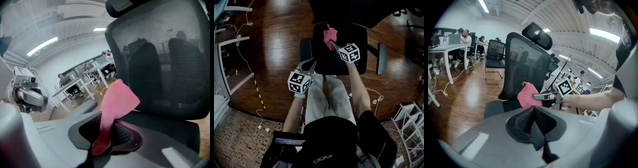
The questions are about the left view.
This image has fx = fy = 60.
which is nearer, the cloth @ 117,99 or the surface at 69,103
cloth @ 117,99
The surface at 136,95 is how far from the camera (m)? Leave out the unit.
0.23
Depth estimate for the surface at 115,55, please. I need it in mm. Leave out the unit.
259
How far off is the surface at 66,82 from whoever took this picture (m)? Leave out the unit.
1.60
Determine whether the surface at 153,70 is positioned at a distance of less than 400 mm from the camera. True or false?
True
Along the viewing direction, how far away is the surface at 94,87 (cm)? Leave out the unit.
231
